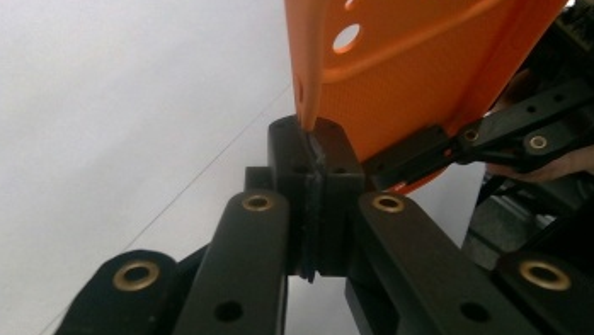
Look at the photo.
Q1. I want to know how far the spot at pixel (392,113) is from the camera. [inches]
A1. 5.6 in.

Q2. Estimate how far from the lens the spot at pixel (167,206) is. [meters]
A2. That's 0.243 m.

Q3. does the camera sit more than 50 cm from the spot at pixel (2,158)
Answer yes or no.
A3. No.

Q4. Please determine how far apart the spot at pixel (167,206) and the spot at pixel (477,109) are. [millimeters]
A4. That's roughly 189 mm.

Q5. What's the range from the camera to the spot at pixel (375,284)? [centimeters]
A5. That's 7.8 cm.

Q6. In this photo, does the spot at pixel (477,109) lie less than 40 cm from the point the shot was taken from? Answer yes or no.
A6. Yes.

